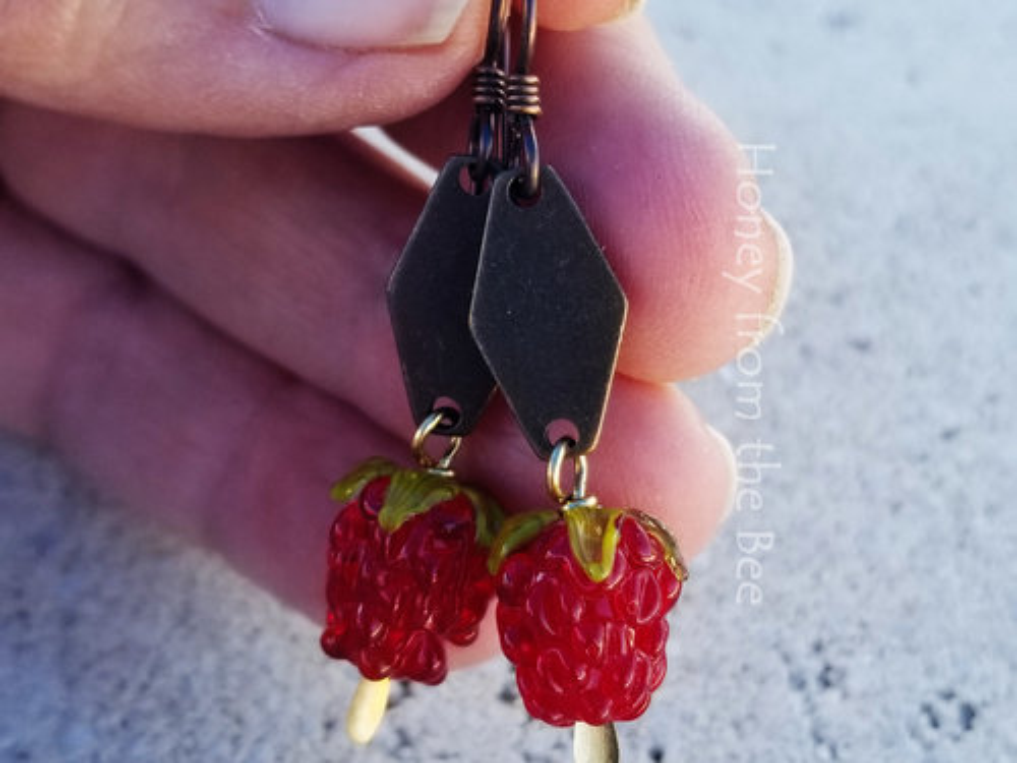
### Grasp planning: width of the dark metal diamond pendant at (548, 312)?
Approximately 1.1 cm

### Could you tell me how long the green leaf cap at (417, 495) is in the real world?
Approximately 1.2 cm

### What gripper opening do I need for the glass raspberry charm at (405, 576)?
Approximately 1.2 cm

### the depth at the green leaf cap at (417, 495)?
Approximately 15.2 cm

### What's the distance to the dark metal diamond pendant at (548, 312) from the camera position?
Approximately 15.3 cm

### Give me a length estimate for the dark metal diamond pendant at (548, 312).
Approximately 2.0 cm

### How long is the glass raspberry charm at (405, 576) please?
Approximately 2.0 cm

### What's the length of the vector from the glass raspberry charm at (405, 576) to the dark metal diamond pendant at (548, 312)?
Approximately 2.2 cm

